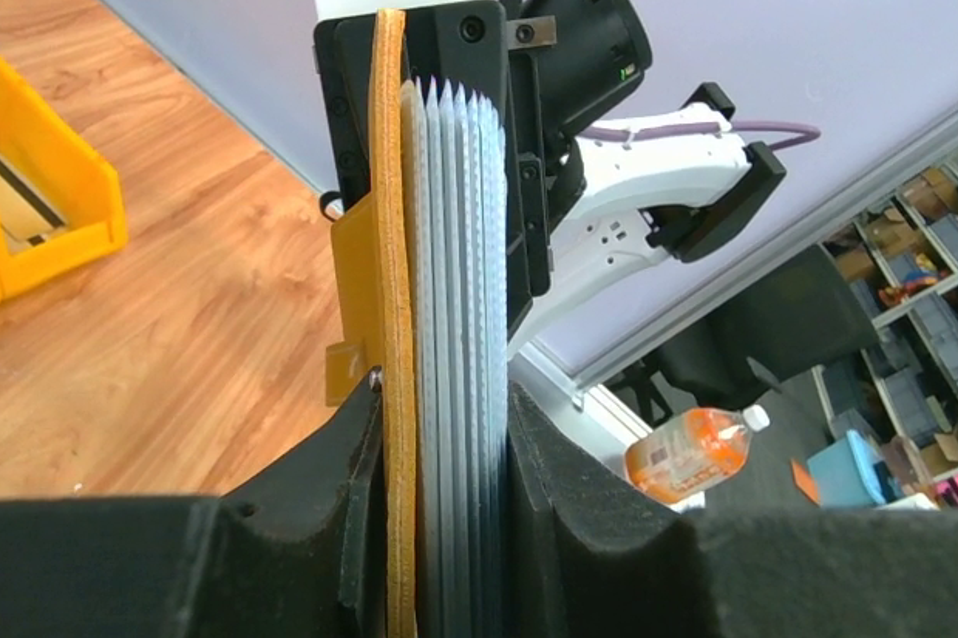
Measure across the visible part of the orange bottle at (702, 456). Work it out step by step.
Real size ≈ 10.2 cm
Opposite edges: (682, 414), (716, 483)
Size in the image = sqrt((716 - 682)^2 + (483 - 414)^2) = 77 px
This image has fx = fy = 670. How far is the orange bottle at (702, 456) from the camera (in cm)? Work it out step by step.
Distance = focal length * real size / size in the image = 670 * 10.2 / 77 = 88.8 cm
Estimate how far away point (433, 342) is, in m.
0.095
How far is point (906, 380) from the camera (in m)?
4.610
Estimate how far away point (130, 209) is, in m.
0.644
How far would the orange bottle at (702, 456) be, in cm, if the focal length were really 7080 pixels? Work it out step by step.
Distance = focal length * real size / size in the image = 7080 * 10.2 / 77 = 937.9 cm
